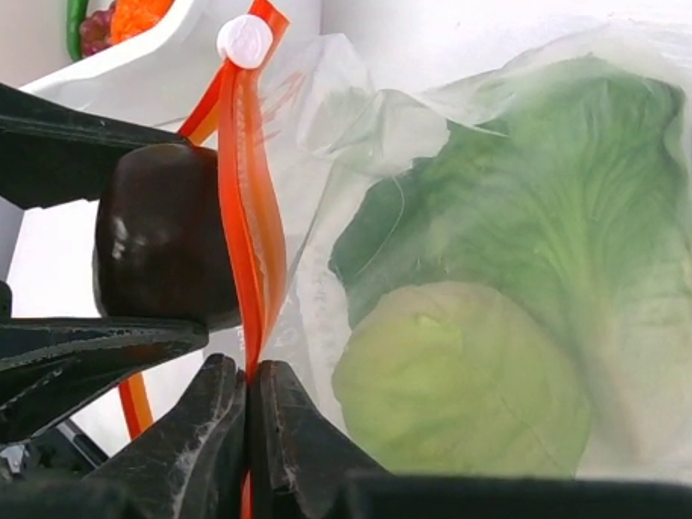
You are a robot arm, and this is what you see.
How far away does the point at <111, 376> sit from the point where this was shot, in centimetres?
19.6 centimetres.
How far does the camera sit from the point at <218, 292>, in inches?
7.6 inches.
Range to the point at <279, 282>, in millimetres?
144 millimetres.
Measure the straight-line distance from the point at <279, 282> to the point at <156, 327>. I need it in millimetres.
59 millimetres.
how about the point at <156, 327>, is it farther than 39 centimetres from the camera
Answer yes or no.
No.
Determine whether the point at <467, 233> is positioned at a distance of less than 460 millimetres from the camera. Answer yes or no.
Yes.
